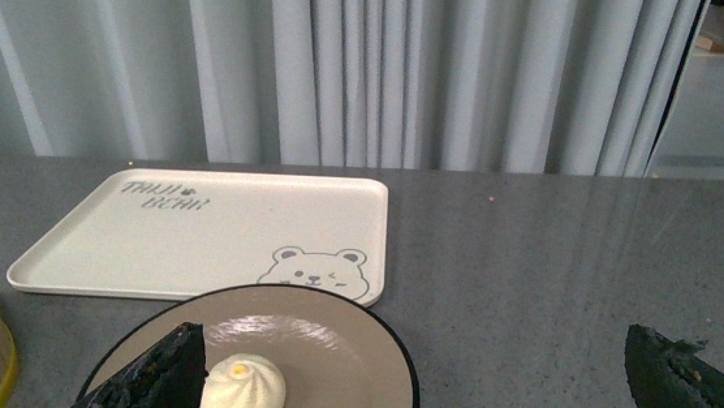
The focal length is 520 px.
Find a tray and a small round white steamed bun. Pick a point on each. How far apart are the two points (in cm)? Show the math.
Tray: pixel (158, 233), depth ≈ 58.5 cm
Small round white steamed bun: pixel (245, 393), depth ≈ 33.4 cm
Gap in the image plane ≈ 18.3 cm
Depth gap = 58.5 - 33.4 = 25.1 cm
Distance = √(gap in the image plane² + depth gap²) = √(18.3² + 25.1²) = 31.1 cm
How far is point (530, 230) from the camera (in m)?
0.612
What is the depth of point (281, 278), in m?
0.514
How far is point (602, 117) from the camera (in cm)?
69.5
